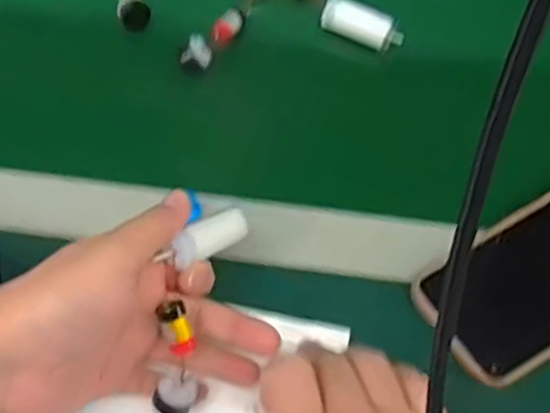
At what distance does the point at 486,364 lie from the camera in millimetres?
409

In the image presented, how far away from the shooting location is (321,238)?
1.403 ft

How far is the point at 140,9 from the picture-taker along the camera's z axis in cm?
49.5

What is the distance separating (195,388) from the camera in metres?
0.362

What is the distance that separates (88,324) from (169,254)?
0.064 metres

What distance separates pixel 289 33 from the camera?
52.5cm

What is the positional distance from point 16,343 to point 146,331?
0.296ft

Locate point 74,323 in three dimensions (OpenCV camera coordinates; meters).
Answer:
(-0.087, 0.051, 0.286)

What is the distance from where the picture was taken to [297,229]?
42.4 cm

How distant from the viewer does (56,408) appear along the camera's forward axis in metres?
0.310

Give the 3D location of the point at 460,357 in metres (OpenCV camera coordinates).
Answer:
(0.103, 0.086, 0.410)

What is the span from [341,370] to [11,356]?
161 millimetres

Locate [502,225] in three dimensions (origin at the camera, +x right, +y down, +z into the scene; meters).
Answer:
(0.139, 0.012, 0.455)

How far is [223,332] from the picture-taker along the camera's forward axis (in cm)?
36.3

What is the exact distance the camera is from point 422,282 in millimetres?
426
